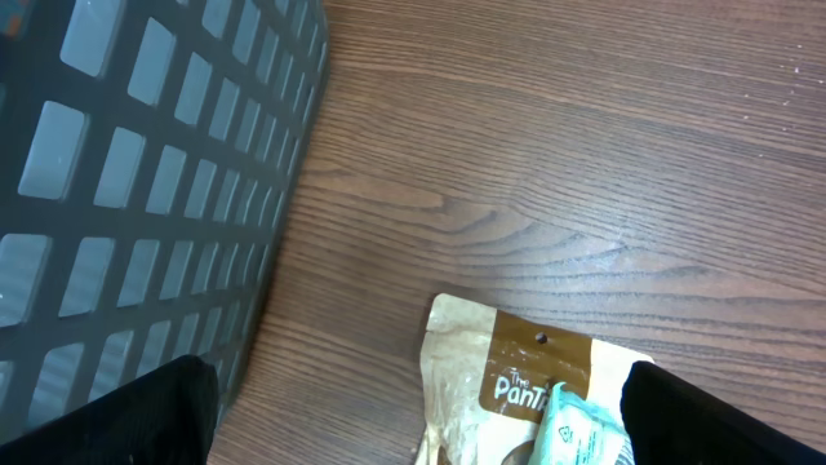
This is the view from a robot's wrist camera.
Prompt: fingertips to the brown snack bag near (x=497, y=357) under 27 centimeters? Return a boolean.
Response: true

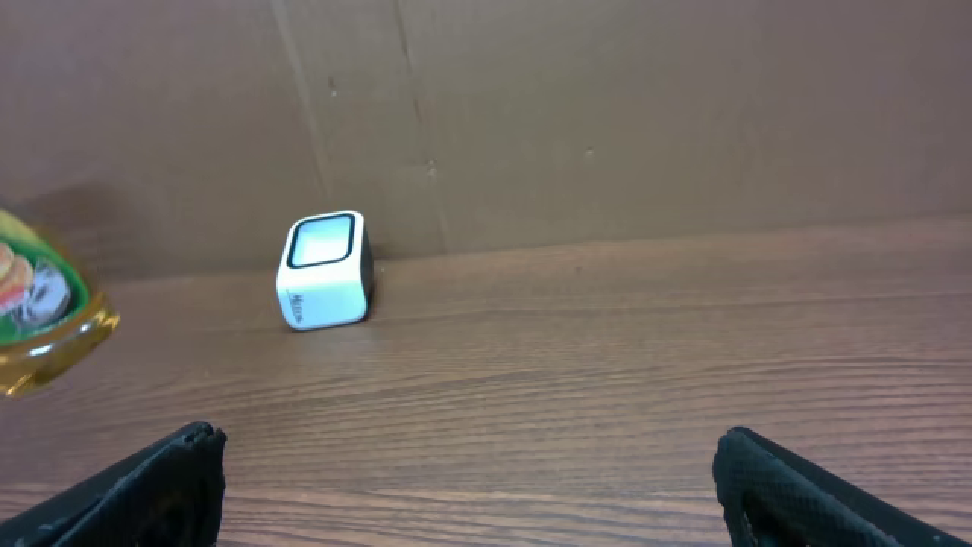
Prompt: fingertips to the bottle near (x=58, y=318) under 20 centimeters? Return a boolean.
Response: false

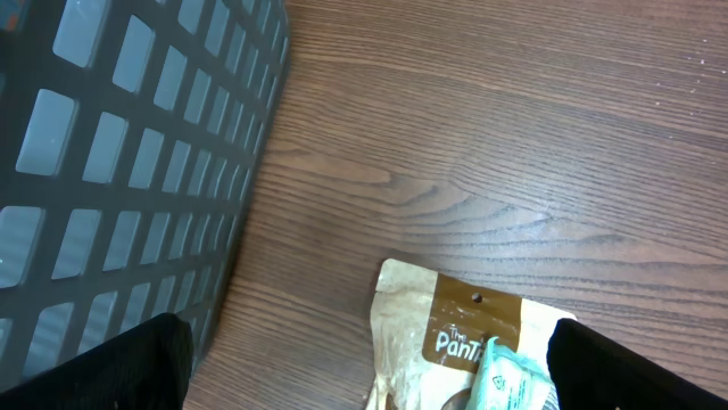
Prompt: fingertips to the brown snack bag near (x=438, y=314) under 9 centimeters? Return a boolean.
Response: false

